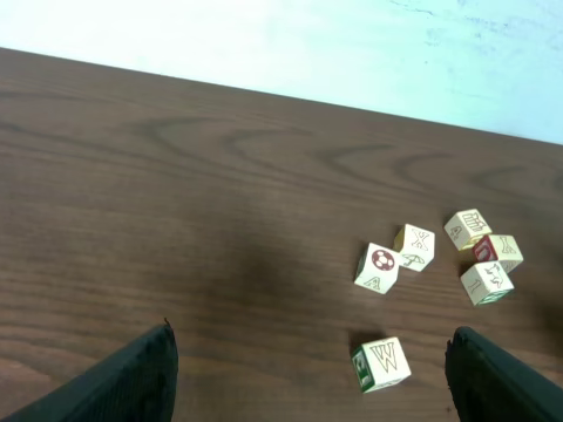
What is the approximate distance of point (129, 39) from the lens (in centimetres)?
44.1

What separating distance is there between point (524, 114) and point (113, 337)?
55.7 centimetres

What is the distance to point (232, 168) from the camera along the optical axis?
404 millimetres

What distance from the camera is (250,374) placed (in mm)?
285

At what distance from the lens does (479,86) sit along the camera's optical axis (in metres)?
0.470

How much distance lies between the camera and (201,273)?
1.073 ft

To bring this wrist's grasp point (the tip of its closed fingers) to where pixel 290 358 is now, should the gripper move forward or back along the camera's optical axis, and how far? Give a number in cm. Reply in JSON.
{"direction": "forward", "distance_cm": 20.1}

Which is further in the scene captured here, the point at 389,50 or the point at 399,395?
the point at 389,50

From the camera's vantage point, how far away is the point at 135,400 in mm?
80

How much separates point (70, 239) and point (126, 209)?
0.050 m

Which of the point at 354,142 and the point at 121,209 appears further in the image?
the point at 354,142

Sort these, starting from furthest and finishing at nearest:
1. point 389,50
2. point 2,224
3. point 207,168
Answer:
1. point 389,50
2. point 207,168
3. point 2,224

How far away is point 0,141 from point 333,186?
323 mm

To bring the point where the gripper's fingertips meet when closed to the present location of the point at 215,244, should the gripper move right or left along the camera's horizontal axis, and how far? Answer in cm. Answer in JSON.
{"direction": "left", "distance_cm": 6.5}

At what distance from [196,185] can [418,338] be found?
0.250 m

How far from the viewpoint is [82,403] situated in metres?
0.063

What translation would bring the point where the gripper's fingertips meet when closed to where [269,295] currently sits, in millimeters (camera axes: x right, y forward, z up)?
(-17, 230, -38)

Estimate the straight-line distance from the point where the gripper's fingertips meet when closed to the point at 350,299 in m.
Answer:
0.248

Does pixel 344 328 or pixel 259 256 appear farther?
pixel 259 256

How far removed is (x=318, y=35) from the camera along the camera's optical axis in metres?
0.428

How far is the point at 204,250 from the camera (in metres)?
0.340

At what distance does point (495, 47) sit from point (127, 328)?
48.2 cm

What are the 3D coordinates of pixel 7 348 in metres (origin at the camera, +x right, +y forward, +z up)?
(-0.185, 0.272, -0.094)

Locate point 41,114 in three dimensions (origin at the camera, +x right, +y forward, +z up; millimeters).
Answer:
(-242, 405, 98)

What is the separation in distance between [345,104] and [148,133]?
0.247 meters

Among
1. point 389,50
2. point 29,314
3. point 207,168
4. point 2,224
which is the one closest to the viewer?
point 29,314

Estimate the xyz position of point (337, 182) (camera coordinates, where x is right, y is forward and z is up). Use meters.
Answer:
(0.062, 0.416, 0.032)
